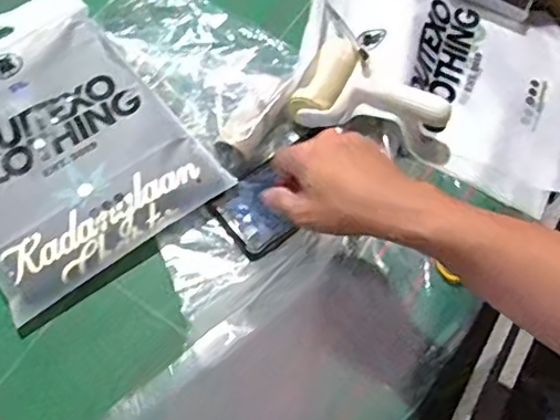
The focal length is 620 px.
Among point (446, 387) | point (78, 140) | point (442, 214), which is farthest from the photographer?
point (78, 140)

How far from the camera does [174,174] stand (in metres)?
0.611

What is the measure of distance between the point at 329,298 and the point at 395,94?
22.9 centimetres

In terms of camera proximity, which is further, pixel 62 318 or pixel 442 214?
pixel 62 318

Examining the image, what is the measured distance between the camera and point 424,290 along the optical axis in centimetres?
61.8

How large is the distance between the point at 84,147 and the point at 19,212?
0.308ft

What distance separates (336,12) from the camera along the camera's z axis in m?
0.746

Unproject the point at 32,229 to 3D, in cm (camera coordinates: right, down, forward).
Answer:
(-23.5, 1.8, 57.7)

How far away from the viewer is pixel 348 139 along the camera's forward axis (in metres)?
0.495

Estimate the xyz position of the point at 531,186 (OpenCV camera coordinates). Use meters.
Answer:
(0.272, -0.026, 0.684)

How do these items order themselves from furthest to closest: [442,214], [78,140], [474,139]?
1. [474,139]
2. [78,140]
3. [442,214]

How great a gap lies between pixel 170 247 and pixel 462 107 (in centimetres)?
36.7

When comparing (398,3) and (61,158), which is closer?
(61,158)

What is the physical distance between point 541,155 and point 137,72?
17.96 inches

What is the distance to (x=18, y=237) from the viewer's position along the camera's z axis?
1.879 ft

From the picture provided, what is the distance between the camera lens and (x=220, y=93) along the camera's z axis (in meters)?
0.653

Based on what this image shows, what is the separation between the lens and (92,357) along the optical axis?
573 millimetres

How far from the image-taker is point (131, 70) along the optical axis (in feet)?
2.248

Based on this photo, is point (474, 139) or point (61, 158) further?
point (474, 139)

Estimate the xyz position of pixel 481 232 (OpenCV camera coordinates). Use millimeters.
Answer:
(144, 16, 450)

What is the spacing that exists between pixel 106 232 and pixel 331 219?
23.1cm

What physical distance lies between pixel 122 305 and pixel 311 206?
231mm

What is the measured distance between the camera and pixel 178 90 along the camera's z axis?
0.664 m
